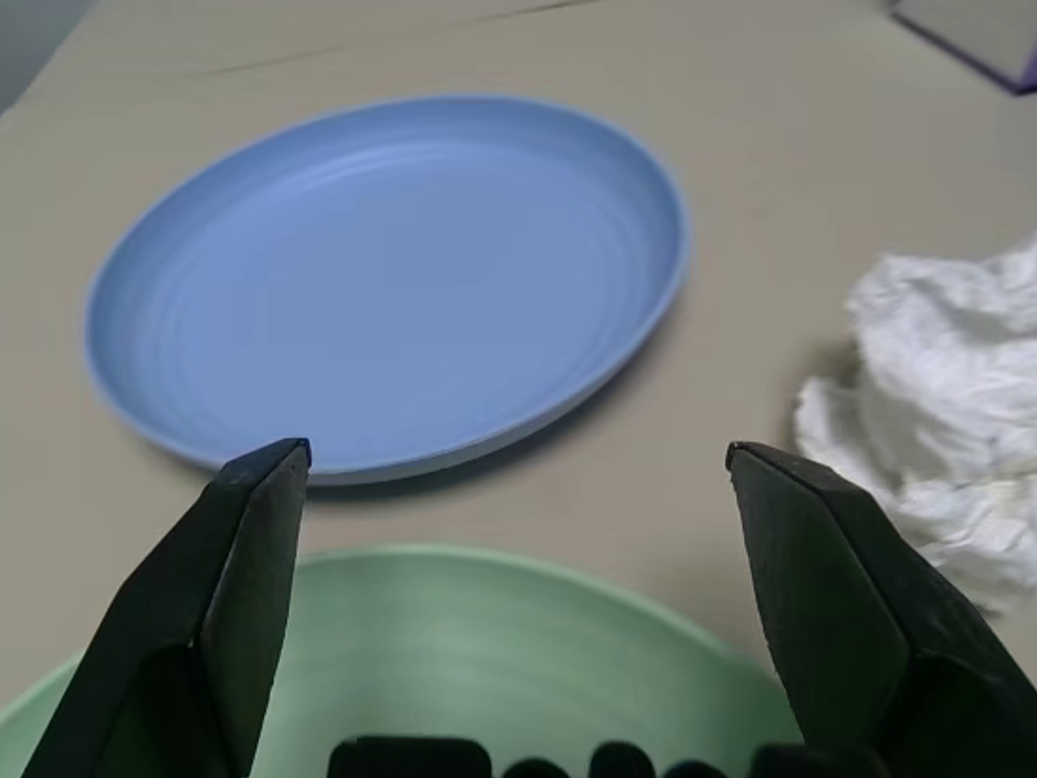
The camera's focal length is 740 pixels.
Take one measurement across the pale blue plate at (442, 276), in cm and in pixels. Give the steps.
True size ≈ 18.2 cm
Opposite edges: (93, 369), (684, 212)
Size in the image = √((684 - 93)² + (369 - 212)²) = 611 px
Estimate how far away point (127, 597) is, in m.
0.079
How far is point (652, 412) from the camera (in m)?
0.201
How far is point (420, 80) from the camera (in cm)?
37.9
